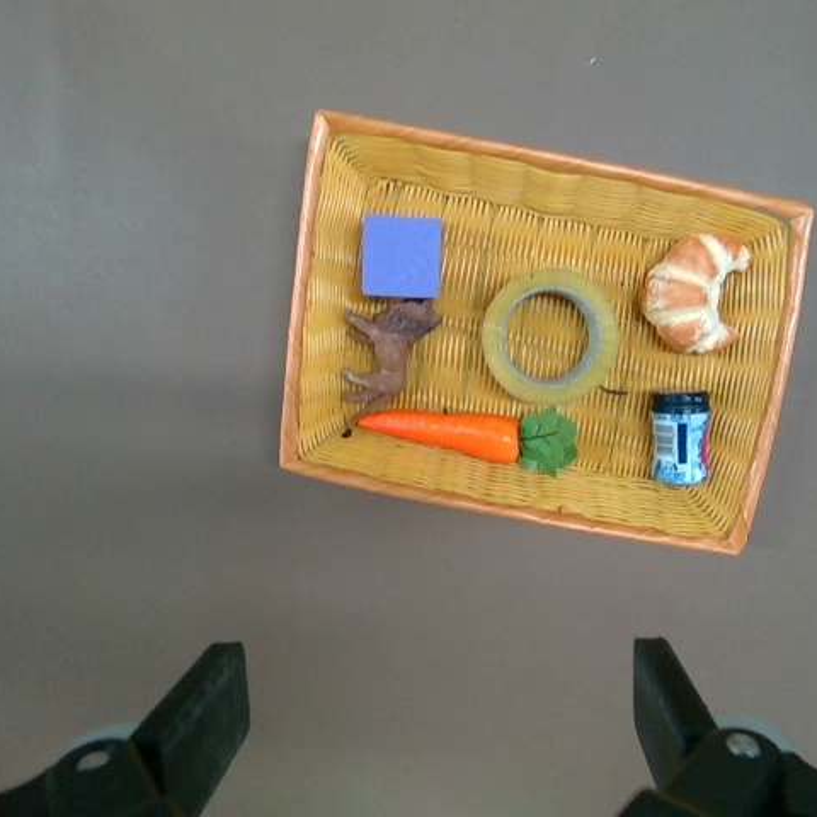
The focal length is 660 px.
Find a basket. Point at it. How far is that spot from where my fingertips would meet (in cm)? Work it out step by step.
Where the fingertips would meet: pixel (442, 651), depth ≈ 16.4 cm
Basket: pixel (521, 208), depth ≈ 56.1 cm
Ahead = object depth − fingertip depth = 56.1 − 16.4 = 39.7 cm
Right of the fingertips ≈ 4.2 cm
Down from the fingertips ≈ -23.2 cm
Total distance = √(ahead² + right² + down²) = √(39.7² + 4.2² + (-23.2)²) = 46.2 cm
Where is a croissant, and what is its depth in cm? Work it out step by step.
Pixel: (679, 298)
Opposite edges: (684, 350), (702, 234)
Apparent span = √((702 − 684)² + (350 − 234)²) = 117 px
Actual span ≈ 9.4 cm
Distance from the camera = focal length × actual span / apparent span = 660 × 9.4 / 117 = 53.0 cm
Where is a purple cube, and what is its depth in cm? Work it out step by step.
Pixel: (400, 245)
Opposite edges: (400, 297), (403, 217)
Apparent span = √((403 − 400)² + (297 − 217)²) = 80 px
Actual span ≈ 6.0 cm
Distance from the camera = focal length × actual span / apparent span = 660 × 6.0 / 80 = 49.5 cm
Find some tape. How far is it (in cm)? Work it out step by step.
Pixel: (571, 285)
Opposite edges: (482, 337), (618, 337)
Apparent span = 618 − 482 = 136 px
Actual span ≈ 11.1 cm
Distance from the camera = focal length × actual span / apparent span = 660 × 11.1 / 136 = 53.9 cm
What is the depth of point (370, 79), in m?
0.56
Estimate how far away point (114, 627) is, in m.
0.62
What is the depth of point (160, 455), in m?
0.60
